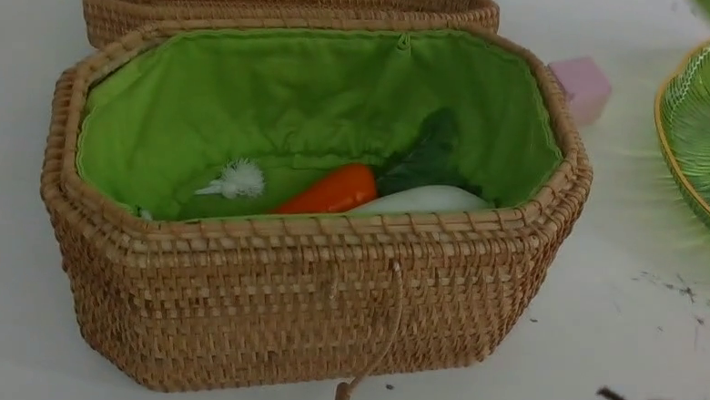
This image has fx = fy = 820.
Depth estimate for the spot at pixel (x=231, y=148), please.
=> 0.498 meters.
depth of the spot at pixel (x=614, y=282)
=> 0.540 meters.
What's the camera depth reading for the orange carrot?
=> 0.488 meters.
